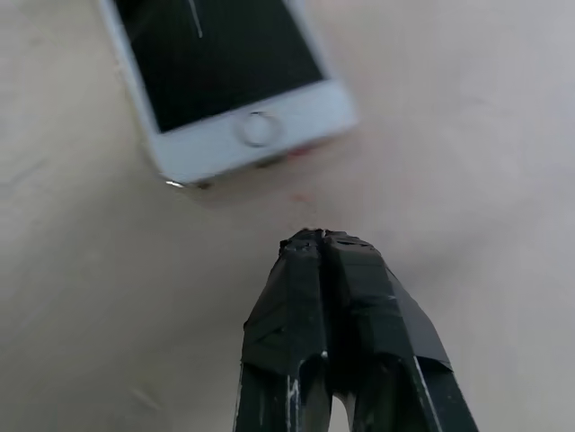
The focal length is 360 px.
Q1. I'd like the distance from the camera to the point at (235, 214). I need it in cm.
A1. 10.3 cm.

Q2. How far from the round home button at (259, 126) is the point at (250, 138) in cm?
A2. 0.5 cm.

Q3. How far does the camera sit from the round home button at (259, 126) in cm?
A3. 10.6 cm.

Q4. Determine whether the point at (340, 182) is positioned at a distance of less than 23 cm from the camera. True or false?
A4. True.

